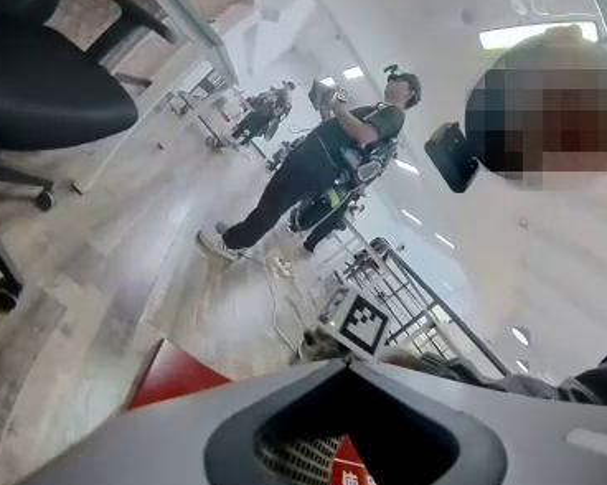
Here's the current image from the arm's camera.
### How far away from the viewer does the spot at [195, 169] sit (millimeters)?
About 2115 mm from the camera.

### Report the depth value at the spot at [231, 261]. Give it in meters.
1.551 m or so.

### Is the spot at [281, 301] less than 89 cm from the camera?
No.

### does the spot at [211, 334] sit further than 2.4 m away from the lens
No.

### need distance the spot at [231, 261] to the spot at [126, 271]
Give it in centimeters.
Around 76.4 cm.

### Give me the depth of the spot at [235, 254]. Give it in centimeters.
Maybe 164.6 cm.

